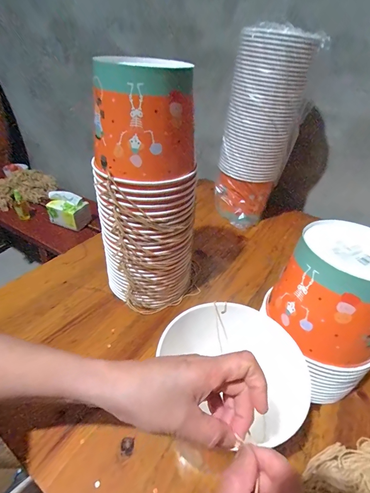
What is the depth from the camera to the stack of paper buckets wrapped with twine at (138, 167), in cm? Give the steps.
Edge pixels: (144, 57), (144, 312)
Real span across the view ≈ 42.9 cm
Span in pixels = 312 - 57 = 255 px
Focal length ≈ 280 px
Depth = focal length · real span / span in pixels = 280 · 42.9 / 255 = 47.1 cm
